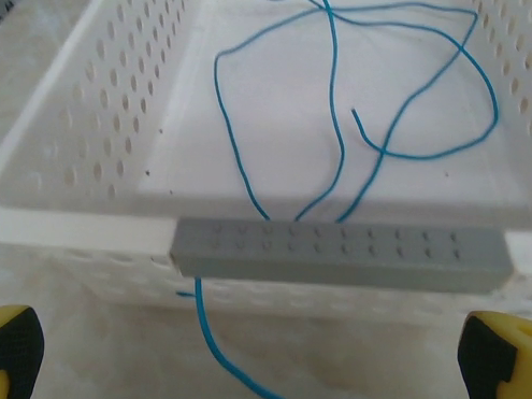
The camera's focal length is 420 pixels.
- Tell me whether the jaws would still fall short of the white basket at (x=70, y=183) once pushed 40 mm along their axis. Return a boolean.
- true
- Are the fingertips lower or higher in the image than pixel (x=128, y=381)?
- higher
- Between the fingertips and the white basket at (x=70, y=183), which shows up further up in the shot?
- the white basket at (x=70, y=183)
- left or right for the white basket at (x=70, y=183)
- left
